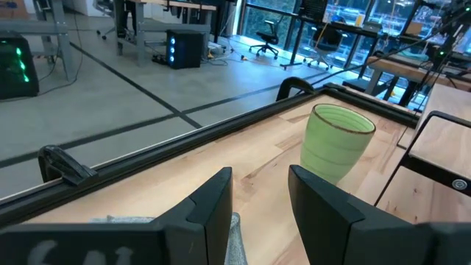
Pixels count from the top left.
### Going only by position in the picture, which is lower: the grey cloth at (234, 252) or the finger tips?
the grey cloth at (234, 252)

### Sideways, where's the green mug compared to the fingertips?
right: 120 millimetres

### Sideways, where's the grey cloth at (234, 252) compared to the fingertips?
left: 14 millimetres

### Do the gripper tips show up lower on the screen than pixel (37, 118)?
yes

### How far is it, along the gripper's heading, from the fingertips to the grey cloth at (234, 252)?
85 millimetres

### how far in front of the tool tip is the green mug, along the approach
189 millimetres

